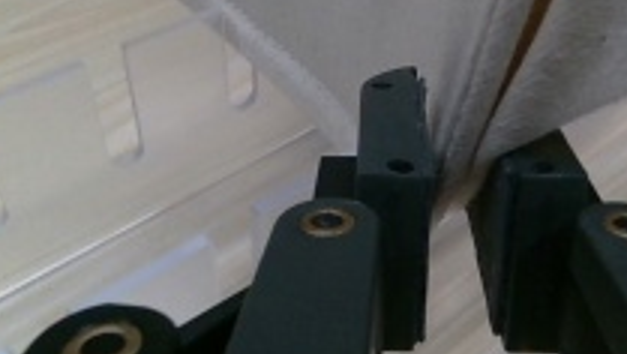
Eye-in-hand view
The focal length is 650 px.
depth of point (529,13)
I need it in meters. Roughly 0.079 m.
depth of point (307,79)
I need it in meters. Roughly 0.171 m.
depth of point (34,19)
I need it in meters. Roughly 0.286 m.
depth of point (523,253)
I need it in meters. Roughly 0.084 m.
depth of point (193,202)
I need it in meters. Roughly 0.223 m.
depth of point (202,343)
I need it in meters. Roughly 0.072 m.
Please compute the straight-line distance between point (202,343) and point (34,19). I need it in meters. Approximately 0.252 m.
